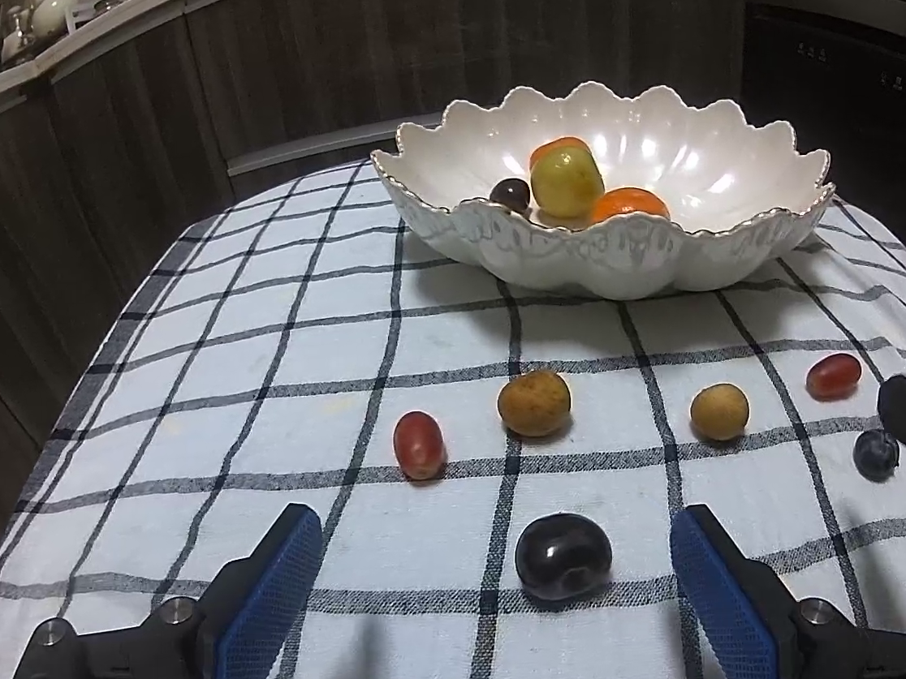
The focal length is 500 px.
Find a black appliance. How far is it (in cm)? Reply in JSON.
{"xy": [884, 148], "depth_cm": 45.8}
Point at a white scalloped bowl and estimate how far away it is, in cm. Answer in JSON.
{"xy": [606, 259], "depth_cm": 19.7}
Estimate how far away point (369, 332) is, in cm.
25.4
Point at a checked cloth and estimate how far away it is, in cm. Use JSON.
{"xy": [307, 342], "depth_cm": 25.2}
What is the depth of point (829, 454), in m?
0.167
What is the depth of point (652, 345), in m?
0.229
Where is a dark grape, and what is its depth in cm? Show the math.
Pixel: (563, 559)
Endpoints: (516, 571), (611, 545)
Size in the image = √((611 - 516)² + (571 - 545)²) = 98 px
Physical size ≈ 2.8 cm
Depth = focal length × physical size / size in the image = 500 × 2.8 / 98 = 14.3 cm
